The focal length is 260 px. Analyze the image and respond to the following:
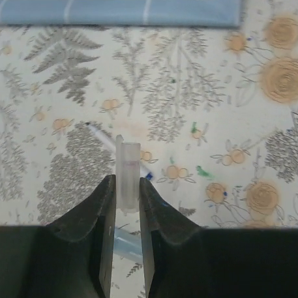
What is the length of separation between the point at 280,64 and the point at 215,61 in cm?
5.5

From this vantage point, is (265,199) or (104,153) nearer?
(265,199)

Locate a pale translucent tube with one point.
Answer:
(129, 159)

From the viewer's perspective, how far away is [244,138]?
23.8 cm

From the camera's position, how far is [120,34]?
0.26 meters

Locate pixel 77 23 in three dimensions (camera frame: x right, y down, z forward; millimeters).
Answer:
(-74, -130, 260)

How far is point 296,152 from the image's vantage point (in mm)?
231

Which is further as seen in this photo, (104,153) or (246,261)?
(104,153)

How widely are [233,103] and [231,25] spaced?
0.07m

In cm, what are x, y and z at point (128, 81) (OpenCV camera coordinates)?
(-2.1, -6.8, 25.6)

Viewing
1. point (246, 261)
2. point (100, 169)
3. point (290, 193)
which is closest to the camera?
point (246, 261)

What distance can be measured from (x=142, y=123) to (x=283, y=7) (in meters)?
0.16

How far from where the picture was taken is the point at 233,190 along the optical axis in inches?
9.44

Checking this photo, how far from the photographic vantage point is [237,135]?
23.9 centimetres

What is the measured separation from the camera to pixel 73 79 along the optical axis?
267mm

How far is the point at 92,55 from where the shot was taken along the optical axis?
0.26 metres

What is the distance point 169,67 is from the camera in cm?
24.9

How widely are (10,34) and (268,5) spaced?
0.27 metres
